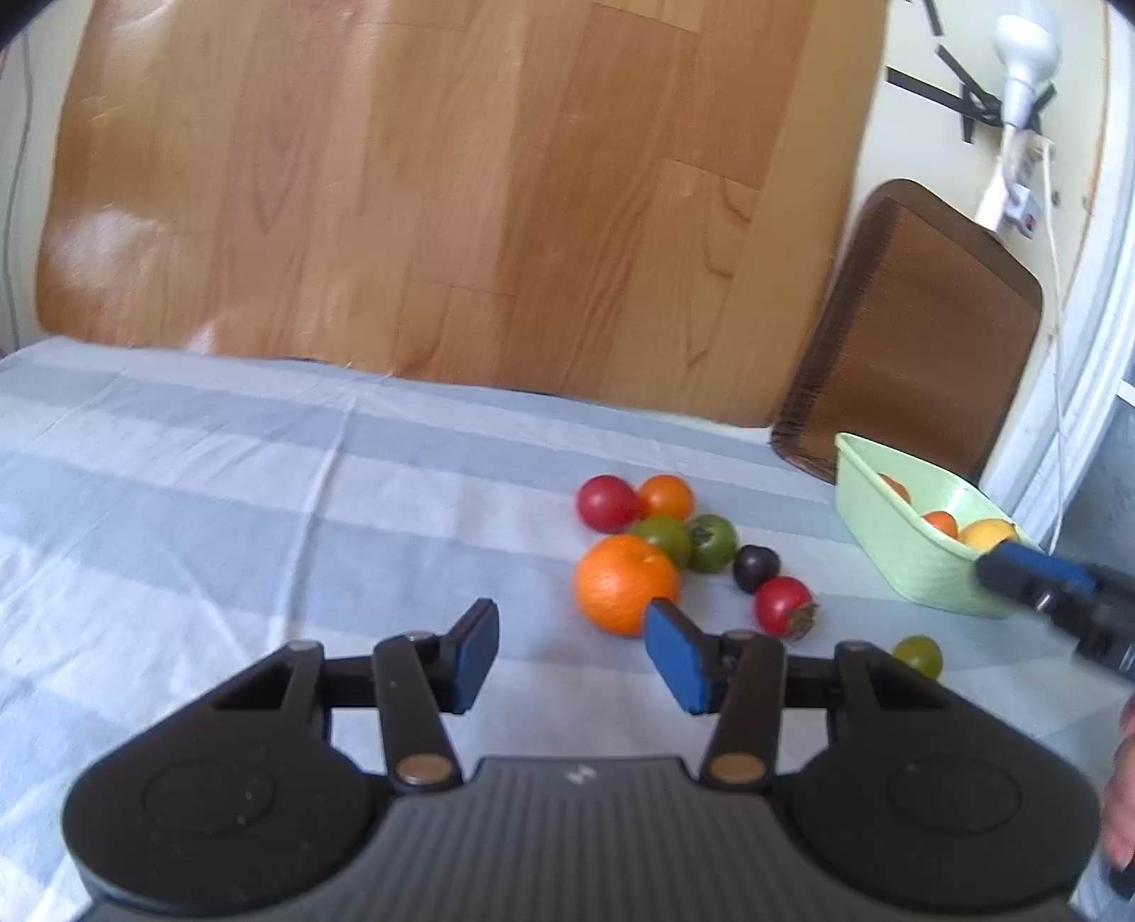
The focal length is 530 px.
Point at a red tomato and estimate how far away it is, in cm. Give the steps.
Position in the image: (607, 502)
Edges: (583, 524), (630, 485)
Size in the image = √((630 - 583)² + (524 - 485)²) = 61 px
Physical size ≈ 3.0 cm
Distance = focal length · physical size / size in the image = 530 · 3.0 / 61 = 26.1 cm
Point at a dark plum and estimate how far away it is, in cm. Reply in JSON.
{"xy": [756, 568], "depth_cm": 23.8}
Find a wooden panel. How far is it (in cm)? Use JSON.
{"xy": [440, 192], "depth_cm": 34.9}
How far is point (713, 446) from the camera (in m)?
0.44
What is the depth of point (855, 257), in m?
0.40
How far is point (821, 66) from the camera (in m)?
0.31
